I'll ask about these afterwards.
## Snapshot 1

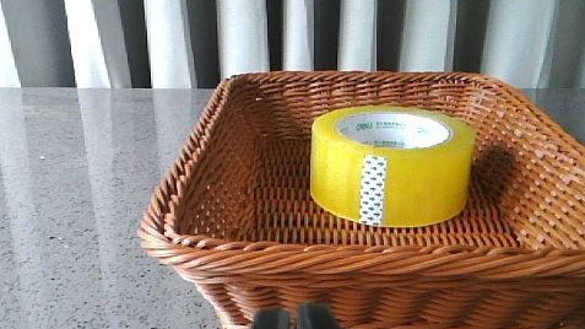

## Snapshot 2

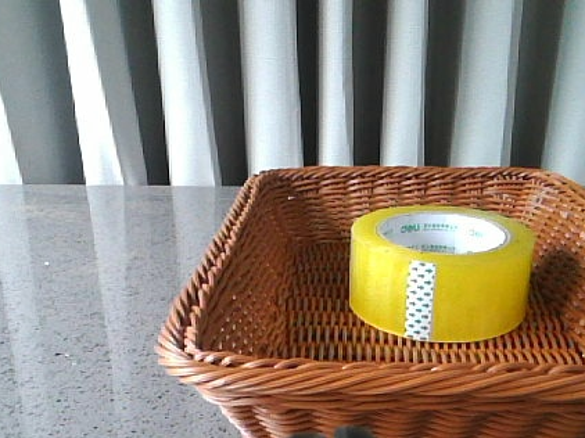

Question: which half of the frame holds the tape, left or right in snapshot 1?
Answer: right

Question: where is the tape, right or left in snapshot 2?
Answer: right

